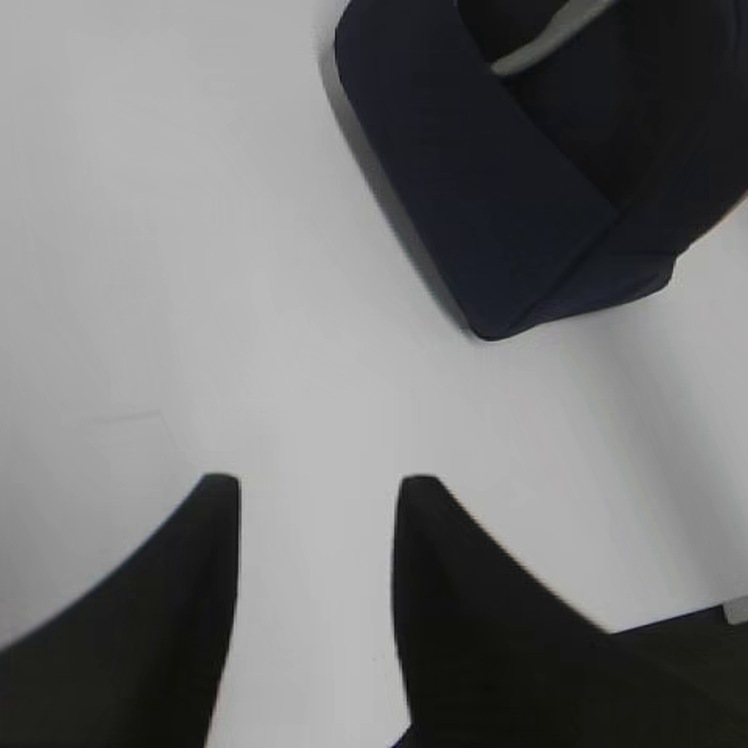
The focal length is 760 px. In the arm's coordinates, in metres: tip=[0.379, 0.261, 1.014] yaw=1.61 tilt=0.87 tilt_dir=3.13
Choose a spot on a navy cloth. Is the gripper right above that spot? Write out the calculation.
Navy cloth: at (557, 183)
Spot straight below the gripper: (279, 697)
Error right in the picture ≈ 0.119 m
Error up in the picture ≈ 0.213 m
Picture right, in the arm's axes = (cos(yaw), sin(yaw)) = (cos(1.61), sin(1.61)) = (-0.039, 0.999)
Picture up, in the arm's axes = (-sin(yaw), cos(yaw)) = (-0.999, -0.039)
Move = error right × picture right + error up × picture up = 0.119 × (-0.039, 0.999) + 0.213 × (-0.999, -0.039) = (-0.217, 0.111) m
Goal = tip + move = (0.379, 0.261) + (-0.217, 0.111) = (0.162, 0.372) m
Distance to move = √((-0.217)² + 0.111²) = 0.244 m
Lined up (within 0.02 m)? 0.244 ≥ 0.02, so no
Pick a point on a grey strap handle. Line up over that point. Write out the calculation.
Grey strap handle: at (539, 50)
Spot straight below the gripper: (279, 697)
Error right in the picture ≈ 0.106 m
Error up in the picture ≈ 0.260 m
Picture right, in the arm's axes = (cos(yaw), sin(yaw)) = (cos(1.61), sin(1.61)) = (-0.039, 0.999)
Picture up, in the arm's axes = (-sin(yaw), cos(yaw)) = (-0.999, -0.039)
Move = error right × picture right + error up × picture up = 0.106 × (-0.039, 0.999) + 0.260 × (-0.999, -0.039) = (-0.264, 0.096) m
Goal = tip + move = (0.379, 0.261) + (-0.264, 0.096) = (0.115, 0.357) m
Distance to move = √((-0.264)² + 0.096²) = 0.281 m
Already lined up (within 0.02 m)? 0.281 ≥ 0.02, so no
